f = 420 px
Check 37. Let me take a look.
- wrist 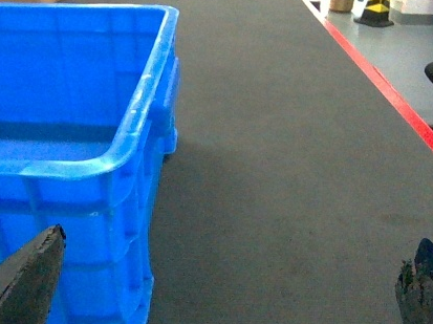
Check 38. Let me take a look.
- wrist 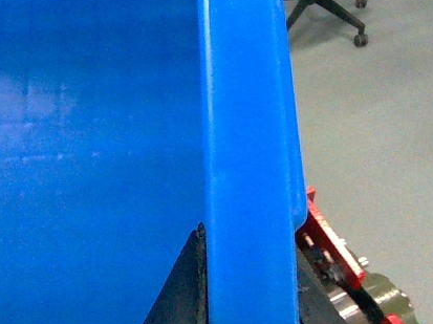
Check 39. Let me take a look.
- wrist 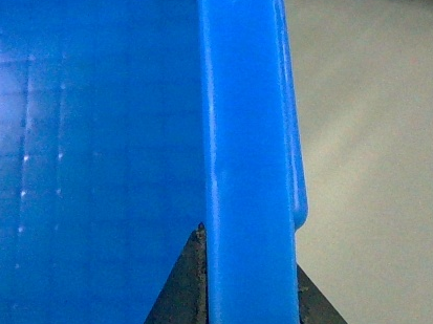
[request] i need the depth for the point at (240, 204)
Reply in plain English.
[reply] Along the camera's viewing axis, the point at (240, 204) is 7.8 centimetres out.
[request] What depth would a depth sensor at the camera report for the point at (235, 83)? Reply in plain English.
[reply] Seen from the camera, the point at (235, 83) lies at a depth of 8.3 centimetres.
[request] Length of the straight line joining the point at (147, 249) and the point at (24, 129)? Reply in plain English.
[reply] Measured point to point, the point at (147, 249) and the point at (24, 129) are 10.4 centimetres apart.
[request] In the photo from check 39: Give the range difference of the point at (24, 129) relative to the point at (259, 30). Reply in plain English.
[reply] The depth of the point at (24, 129) minus the depth of the point at (259, 30) comes out to 16.0 centimetres.
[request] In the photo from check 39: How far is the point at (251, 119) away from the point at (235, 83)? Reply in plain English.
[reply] The distance separating the point at (251, 119) and the point at (235, 83) is roughly 0.8 centimetres.
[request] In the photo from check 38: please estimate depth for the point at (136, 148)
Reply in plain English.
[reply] Measured from the camera, the point at (136, 148) is 24.2 centimetres away.
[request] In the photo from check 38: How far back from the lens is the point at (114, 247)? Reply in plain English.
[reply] The z-distance from the camera to the point at (114, 247) is 22.8 centimetres.
